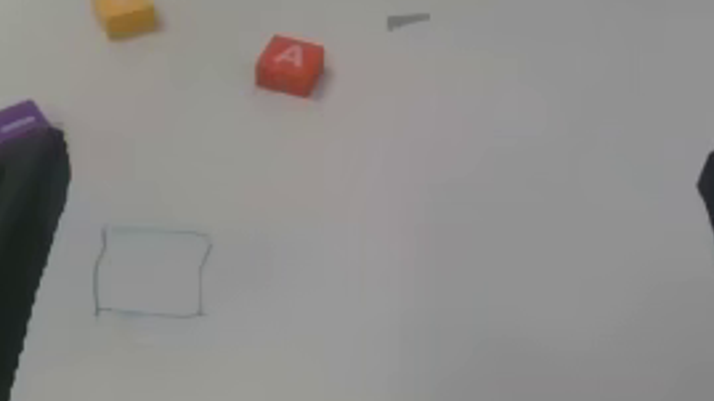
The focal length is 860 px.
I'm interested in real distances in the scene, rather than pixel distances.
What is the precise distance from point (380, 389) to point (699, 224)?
7.36 inches

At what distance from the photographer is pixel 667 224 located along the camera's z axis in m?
0.426

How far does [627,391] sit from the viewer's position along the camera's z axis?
1.177 feet

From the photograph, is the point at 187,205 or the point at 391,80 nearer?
the point at 187,205

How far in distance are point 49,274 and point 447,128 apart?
0.708 feet

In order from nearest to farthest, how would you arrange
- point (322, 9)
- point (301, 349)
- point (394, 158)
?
point (301, 349)
point (394, 158)
point (322, 9)

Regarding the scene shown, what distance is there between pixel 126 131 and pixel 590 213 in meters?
0.238

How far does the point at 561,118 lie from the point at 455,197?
0.089m

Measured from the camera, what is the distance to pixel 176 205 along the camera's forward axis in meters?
0.411

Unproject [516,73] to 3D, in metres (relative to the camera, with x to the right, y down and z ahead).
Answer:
(0.091, -0.073, 0.500)

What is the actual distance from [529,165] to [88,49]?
0.255 metres

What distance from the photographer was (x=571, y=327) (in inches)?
14.89

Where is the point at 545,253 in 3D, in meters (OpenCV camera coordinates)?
(0.088, 0.025, 0.408)

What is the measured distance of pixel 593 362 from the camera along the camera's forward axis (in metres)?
0.367

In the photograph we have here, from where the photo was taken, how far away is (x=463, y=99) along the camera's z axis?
0.480 m

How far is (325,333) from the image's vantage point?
1.205ft

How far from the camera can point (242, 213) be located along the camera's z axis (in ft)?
1.344

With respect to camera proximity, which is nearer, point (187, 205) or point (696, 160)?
point (187, 205)

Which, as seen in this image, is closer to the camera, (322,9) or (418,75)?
(418,75)

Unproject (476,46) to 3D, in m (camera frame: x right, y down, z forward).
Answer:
(0.070, -0.091, 0.516)

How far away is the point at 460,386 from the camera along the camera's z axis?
1.160 feet

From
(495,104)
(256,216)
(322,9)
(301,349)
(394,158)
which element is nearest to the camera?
(301,349)

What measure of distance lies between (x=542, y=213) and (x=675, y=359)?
0.092m
